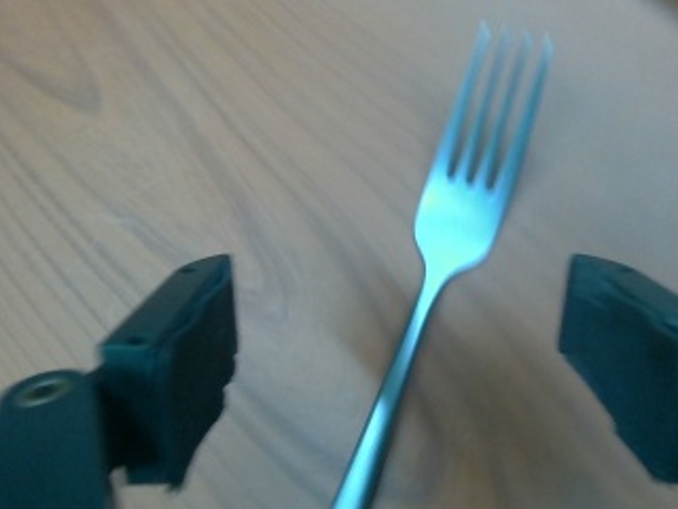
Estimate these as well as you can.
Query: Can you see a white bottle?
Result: Nope
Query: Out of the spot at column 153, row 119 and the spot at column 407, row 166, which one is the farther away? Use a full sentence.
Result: Measured from the camera, the farther of the spot at column 153, row 119 and the spot at column 407, row 166 is the spot at column 153, row 119.
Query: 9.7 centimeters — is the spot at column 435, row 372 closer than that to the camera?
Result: Nope
